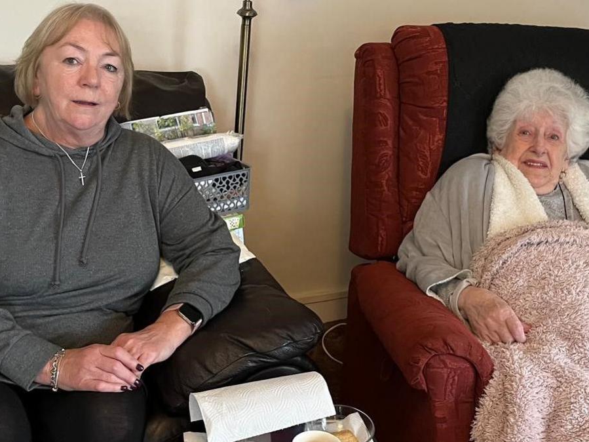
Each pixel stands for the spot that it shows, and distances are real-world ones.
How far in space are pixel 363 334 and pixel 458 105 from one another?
687mm

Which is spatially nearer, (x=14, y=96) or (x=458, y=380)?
(x=458, y=380)

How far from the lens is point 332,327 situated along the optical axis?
2691mm

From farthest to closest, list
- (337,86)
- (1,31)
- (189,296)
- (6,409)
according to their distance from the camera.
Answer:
1. (337,86)
2. (1,31)
3. (189,296)
4. (6,409)

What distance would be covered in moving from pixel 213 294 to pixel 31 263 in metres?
0.37

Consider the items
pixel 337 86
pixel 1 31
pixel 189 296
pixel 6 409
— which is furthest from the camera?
pixel 337 86

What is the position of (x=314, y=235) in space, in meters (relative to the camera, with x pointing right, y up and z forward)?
(0.07, -0.05, 2.61)

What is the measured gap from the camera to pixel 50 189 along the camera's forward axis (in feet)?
4.84

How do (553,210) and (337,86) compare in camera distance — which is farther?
(337,86)

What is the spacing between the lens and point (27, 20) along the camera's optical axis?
1.98m

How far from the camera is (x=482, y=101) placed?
2055 millimetres

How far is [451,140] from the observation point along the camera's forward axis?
2.04 metres

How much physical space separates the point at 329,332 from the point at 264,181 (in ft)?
2.08

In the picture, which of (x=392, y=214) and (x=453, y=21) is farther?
(x=453, y=21)

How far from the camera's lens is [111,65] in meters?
1.51

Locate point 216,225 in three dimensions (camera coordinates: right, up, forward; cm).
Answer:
(-18, -1, 165)

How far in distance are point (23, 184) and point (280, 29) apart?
1.11 m

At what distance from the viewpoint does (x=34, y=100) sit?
5.09 ft

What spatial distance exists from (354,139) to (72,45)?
889 millimetres

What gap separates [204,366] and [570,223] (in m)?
1.04

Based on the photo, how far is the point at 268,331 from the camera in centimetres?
143

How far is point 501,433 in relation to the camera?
144 centimetres

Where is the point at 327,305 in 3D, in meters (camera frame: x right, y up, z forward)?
(0.12, -0.32, 2.73)
